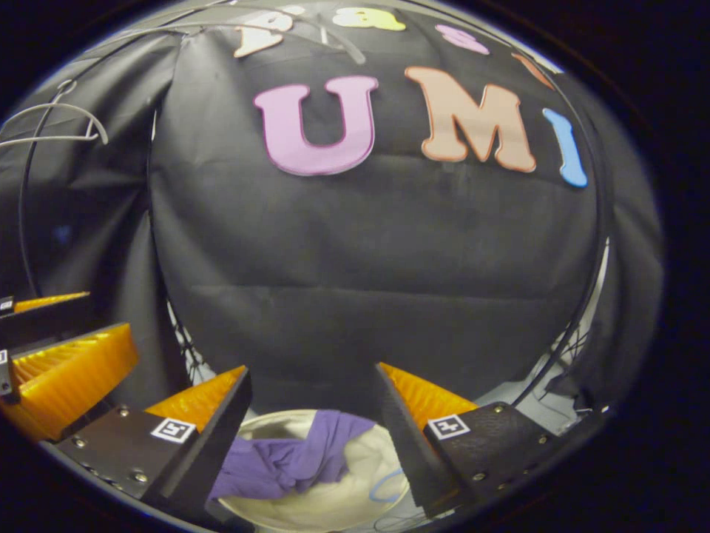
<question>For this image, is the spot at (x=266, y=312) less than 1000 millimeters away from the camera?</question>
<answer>Yes</answer>
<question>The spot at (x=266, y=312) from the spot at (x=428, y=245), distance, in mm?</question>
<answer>432 millimeters</answer>
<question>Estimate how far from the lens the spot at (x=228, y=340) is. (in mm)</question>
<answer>576 millimeters</answer>
